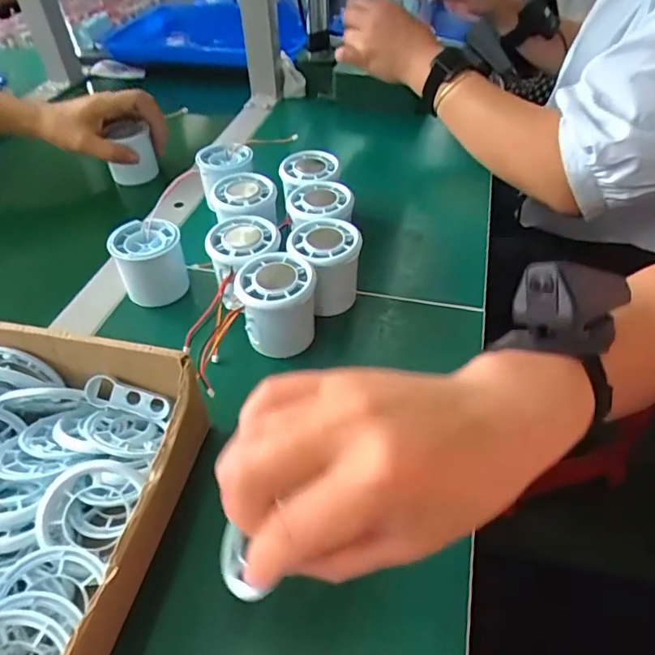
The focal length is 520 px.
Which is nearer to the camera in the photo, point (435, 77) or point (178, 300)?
point (178, 300)

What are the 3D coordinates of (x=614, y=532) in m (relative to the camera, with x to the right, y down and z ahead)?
(0.457, 0.328, 0.828)

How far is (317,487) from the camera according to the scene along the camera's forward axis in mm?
188

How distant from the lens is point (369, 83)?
2.136 feet

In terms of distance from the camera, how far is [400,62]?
0.622m

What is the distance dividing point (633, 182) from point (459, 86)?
19.7 centimetres

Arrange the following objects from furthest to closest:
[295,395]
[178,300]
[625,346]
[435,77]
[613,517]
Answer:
[613,517] → [435,77] → [178,300] → [625,346] → [295,395]

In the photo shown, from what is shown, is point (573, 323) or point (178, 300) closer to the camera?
point (573, 323)

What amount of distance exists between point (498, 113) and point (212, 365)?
40.1 cm

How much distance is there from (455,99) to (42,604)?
55.3 cm

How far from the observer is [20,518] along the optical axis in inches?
10.59

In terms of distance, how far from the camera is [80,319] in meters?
0.486

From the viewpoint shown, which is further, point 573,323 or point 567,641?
point 567,641

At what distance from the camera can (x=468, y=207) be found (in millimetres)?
717

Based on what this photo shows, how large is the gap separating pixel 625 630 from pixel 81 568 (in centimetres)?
44.4

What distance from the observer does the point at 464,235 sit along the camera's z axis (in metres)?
0.739

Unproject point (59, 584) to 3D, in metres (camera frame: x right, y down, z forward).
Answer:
(-0.133, 0.127, 0.257)

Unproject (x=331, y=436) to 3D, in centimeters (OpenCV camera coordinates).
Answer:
(0.2, 4.1, 19.5)

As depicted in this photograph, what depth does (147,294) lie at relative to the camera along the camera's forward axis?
425mm

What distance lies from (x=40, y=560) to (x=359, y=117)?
0.661m

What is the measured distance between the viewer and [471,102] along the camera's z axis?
0.549 metres

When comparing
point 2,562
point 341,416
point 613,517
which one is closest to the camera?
point 341,416

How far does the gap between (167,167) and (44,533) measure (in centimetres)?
44.6
